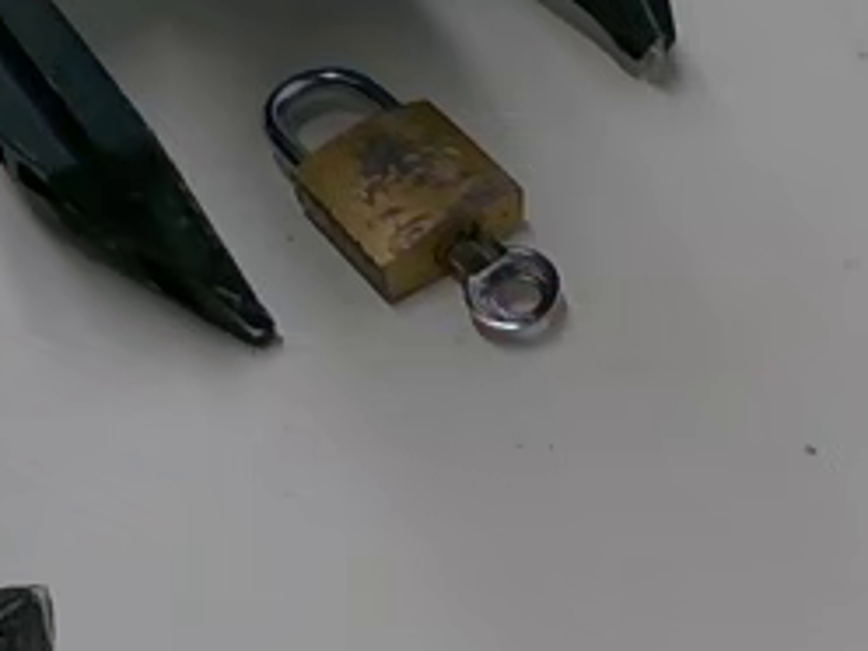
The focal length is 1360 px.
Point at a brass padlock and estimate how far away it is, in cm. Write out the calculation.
Pixel: (400, 187)
Edge pixels: (352, 265), (473, 143)
Apparent span = √((473 - 352)² + (265 - 143)²) = 172 px
Physical span ≈ 2.4 cm
Depth = focal length · physical span / apparent span = 1360 · 2.4 / 172 = 19.0 cm
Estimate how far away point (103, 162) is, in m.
0.168
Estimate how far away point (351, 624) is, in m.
0.158
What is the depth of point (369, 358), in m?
0.180
